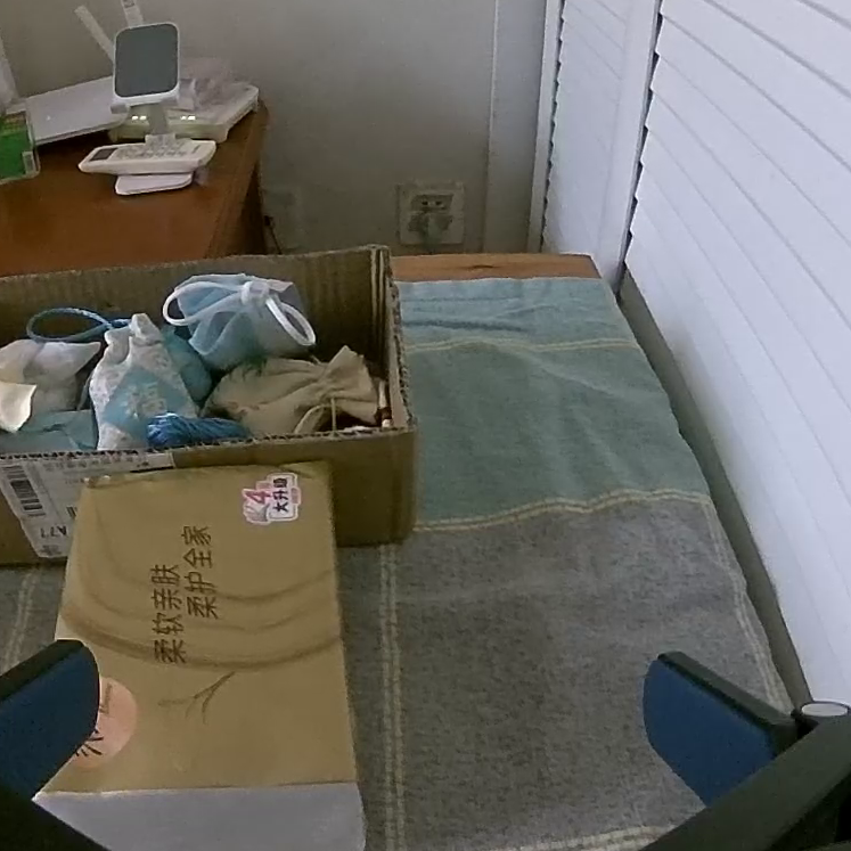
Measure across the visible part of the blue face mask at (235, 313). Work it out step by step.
Actual size ≈ 4.1 cm
Endpoints: (225, 273), (247, 362)
Apparent size = √((247 − 225)² + (362 − 273)²) = 92 px
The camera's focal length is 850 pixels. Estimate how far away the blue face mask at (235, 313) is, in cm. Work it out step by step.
Depth = focal length × actual size ÷ apparent size = 850 × 4.1 ÷ 92 = 37.9 cm
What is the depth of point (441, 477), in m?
0.384
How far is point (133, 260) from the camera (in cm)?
66.0
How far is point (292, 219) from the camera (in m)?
1.065
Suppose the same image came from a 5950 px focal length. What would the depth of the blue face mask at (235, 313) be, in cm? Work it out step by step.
Depth = focal length × actual size ÷ apparent size = 5950 × 4.1 ÷ 92 = 265.2 cm
